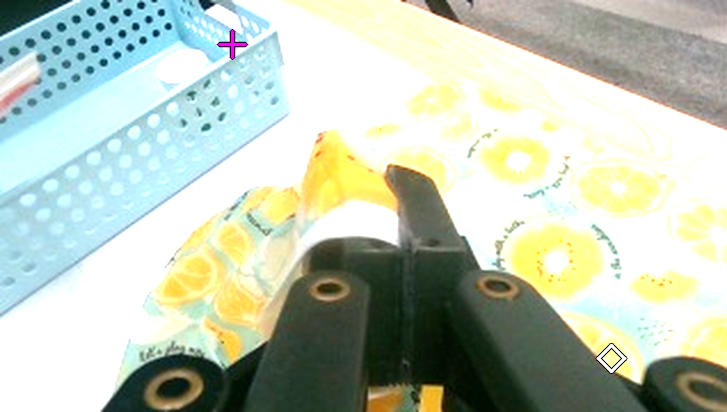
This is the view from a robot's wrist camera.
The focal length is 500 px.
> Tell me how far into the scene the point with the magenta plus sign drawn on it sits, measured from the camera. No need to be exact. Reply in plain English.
The z-distance from the camera to the point with the magenta plus sign drawn on it is 431 millimeters.
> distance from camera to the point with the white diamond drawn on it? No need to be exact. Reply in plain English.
The range from the camera to the point with the white diamond drawn on it is 260 millimeters.
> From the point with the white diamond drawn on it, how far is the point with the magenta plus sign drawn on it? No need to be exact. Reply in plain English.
The estimated distance from the point with the magenta plus sign drawn on it to the point with the white diamond drawn on it is 369 millimeters.
